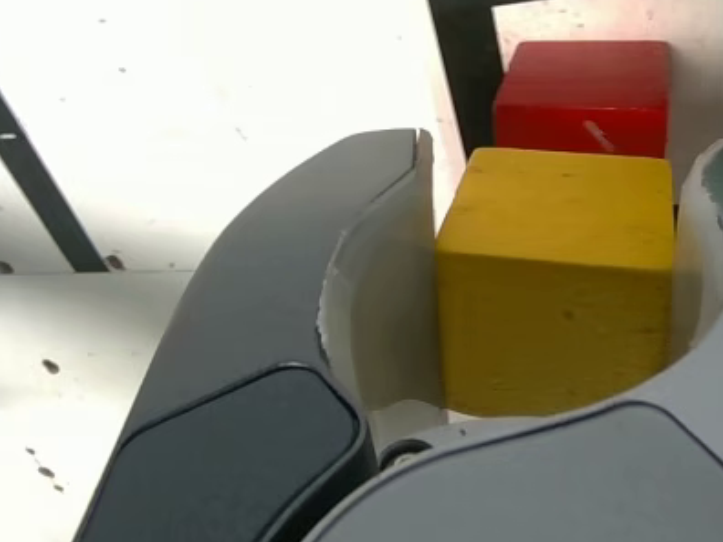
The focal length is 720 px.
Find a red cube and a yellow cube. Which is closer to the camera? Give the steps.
Red cube: at (586, 97), depth ≈ 16.9 cm
Yellow cube: at (554, 239), depth ≈ 11.7 cm
Depths: 11.7 < 16.9
Closer: yellow cube
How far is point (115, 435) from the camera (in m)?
0.390
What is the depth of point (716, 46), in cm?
19.0
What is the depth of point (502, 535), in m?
0.054
